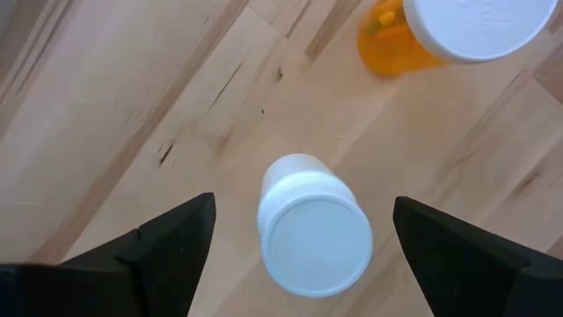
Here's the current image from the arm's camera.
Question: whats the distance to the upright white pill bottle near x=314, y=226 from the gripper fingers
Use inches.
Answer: Roughly 1.0 inches.

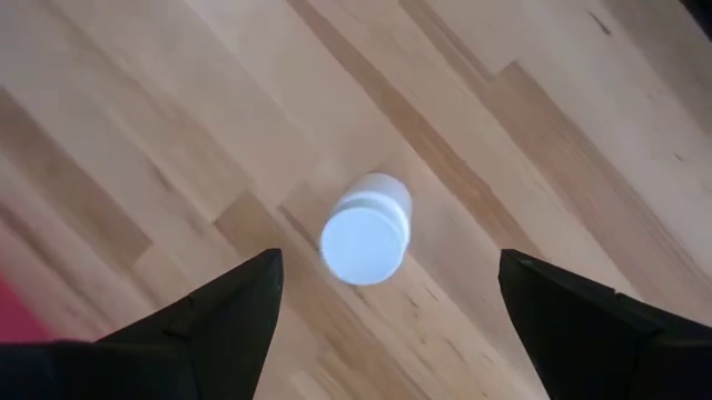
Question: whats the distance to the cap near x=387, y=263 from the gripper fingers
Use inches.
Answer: Roughly 1.7 inches.

